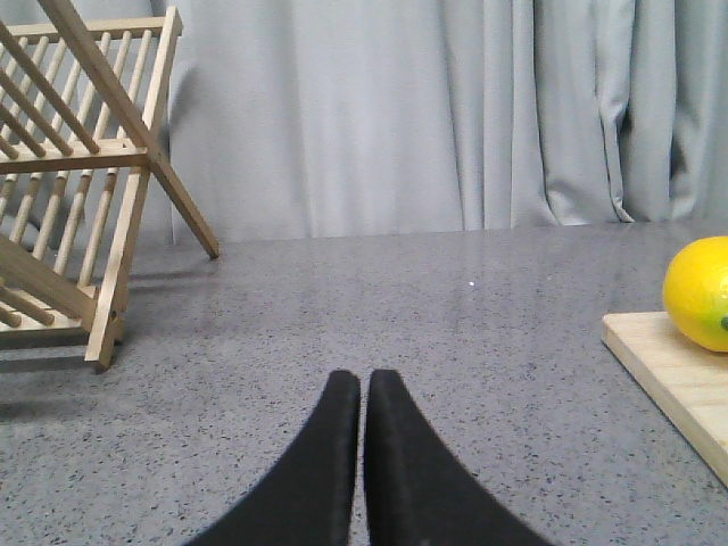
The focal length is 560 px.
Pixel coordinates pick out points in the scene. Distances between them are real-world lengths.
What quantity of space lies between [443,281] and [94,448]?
325mm

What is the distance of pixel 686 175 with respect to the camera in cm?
68.3

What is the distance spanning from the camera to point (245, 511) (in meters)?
0.068

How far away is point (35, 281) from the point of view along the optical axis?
0.339 metres

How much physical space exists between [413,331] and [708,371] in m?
0.192

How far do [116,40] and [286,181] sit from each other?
240 mm

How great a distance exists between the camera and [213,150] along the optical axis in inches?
27.23

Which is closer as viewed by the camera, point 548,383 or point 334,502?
point 334,502

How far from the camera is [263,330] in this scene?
449 millimetres

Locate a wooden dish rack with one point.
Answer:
(71, 183)

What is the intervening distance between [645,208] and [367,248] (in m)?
0.349

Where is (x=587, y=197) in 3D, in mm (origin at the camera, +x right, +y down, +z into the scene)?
(275, -65, 697)

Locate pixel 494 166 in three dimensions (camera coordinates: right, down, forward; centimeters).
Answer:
(15.9, -10.2, 68.9)

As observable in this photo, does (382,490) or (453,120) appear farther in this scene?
(453,120)

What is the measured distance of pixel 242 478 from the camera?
10.97 inches

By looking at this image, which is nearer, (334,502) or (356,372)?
(334,502)

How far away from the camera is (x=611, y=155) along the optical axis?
0.664m

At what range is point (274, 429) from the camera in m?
0.317
